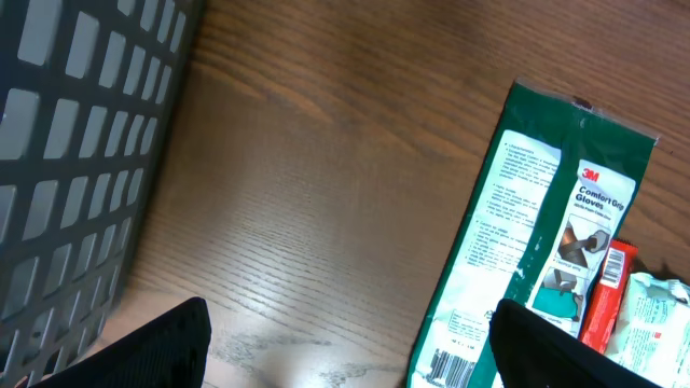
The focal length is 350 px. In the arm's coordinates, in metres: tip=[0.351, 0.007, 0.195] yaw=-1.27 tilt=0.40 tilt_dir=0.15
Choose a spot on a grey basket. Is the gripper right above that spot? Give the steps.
Grey basket: pixel (94, 52)
Where the gripper would land: (331, 218)
Offset right in the image ≈ -0.107 m
Offset up in the image ≈ 0.091 m
Image right, in the arm's axes = (cos(yaw), sin(yaw)) = (cos(-1.27), sin(-1.27)) = (0.296, -0.955)
Image up, in the arm's axes = (-sin(yaw), cos(yaw)) = (0.955, 0.296)
Move = offset right × image right + offset up × image up = -0.107 × (0.296, -0.955) + 0.091 × (0.955, 0.296) = (0.055, 0.129) m
New position = tip + move = (0.351, 0.007) + (0.055, 0.129) = (0.406, 0.136) m
Distance to move = √(0.055² + 0.129²) = 0.140 m
Lined up (within 0.02 m)? 0.140 ≥ 0.02, so no
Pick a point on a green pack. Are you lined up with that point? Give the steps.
Green pack: pixel (556, 186)
Where the gripper would land: (331, 218)
Offset right in the image ≈ 0.187 m
Offset up in the image ≈ 0.028 m
Image right, in the arm's axes = (cos(yaw), sin(yaw)) = (cos(-1.27), sin(-1.27)) = (0.296, -0.955)
Image up, in the arm's axes = (-sin(yaw), cos(yaw)) = (0.955, 0.296)
Move = offset right × image right + offset up × image up = 0.187 × (0.296, -0.955) + 0.028 × (0.955, 0.296) = (0.082, -0.170) m
New position = tip + move = (0.351, 0.007) + (0.082, -0.170) = (0.433, -0.163) m
Distance to move = √(0.082² + (-0.170)²) = 0.189 m
Lined up (within 0.02 m)? 0.189 ≥ 0.02, so no
